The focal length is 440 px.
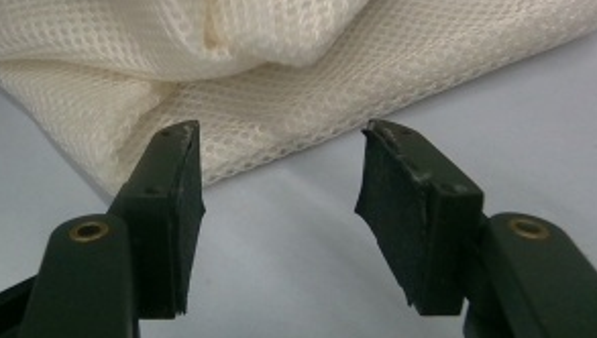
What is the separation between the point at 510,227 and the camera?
74 mm

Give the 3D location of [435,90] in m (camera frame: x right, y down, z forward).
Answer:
(0.048, -0.028, 0.162)

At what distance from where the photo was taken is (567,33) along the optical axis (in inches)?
6.44

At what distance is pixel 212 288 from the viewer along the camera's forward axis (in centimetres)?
13.8

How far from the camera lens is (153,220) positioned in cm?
6.8

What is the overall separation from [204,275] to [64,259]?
0.084 metres

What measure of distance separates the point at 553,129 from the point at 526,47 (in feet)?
0.104

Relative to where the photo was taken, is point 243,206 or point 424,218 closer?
point 424,218

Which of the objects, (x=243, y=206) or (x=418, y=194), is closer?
(x=418, y=194)

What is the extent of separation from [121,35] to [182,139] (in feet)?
0.309

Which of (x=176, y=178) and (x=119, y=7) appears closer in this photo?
(x=176, y=178)

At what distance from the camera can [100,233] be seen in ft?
0.214

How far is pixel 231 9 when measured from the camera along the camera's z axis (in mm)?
148

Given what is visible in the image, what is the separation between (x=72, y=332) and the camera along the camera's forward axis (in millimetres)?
48

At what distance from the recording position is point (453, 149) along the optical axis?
15.3cm

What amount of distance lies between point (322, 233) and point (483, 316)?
7.4cm

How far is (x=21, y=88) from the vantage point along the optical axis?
17.6cm

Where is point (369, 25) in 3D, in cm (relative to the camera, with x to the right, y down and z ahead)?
(2.8, -5.7, 17.4)

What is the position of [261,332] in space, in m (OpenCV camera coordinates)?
(-0.011, 0.047, 0.131)

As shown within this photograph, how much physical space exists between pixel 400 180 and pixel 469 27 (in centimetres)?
10.8

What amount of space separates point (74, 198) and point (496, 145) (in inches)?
5.89
